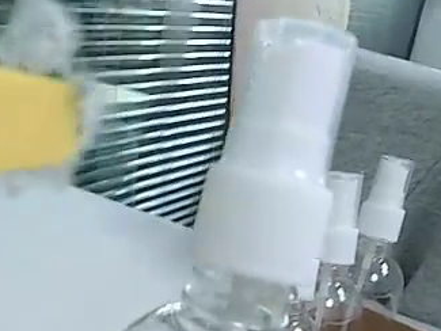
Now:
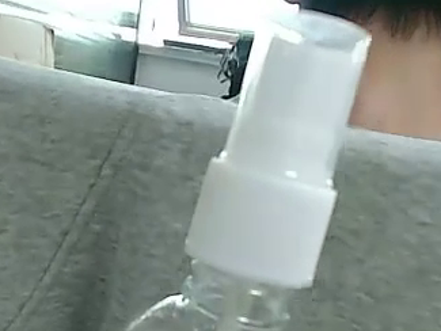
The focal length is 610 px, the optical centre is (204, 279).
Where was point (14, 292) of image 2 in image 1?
hidden
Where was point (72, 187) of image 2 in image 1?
[431, 152]
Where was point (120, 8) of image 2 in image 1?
out of view
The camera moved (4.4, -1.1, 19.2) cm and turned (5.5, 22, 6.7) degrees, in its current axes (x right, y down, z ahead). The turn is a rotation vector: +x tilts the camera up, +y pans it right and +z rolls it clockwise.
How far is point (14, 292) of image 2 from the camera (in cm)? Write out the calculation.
Match in image 1: hidden, so can't triangulate
Depth by eye ≈ 35.7 cm
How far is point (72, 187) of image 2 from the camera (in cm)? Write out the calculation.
Match in image 1: (431, 152)
Lens distortion: small
Without the rotation = (431, 152) rotated by (-5.5, -22, -6.7) degrees = (174, 208)
Parallax in x = 174 − 72 = 102 px
Pixels from centre = 174 − 204 = -30 px
Depth = (focal length × move right − pixels from centre × move ahead) ÷ parallax = (610 × 4.4 − (-30) × 19.2) ÷ 102 = (2684 − (-576)) ÷ 102 = 3260 ÷ 102 = 32.0 cm
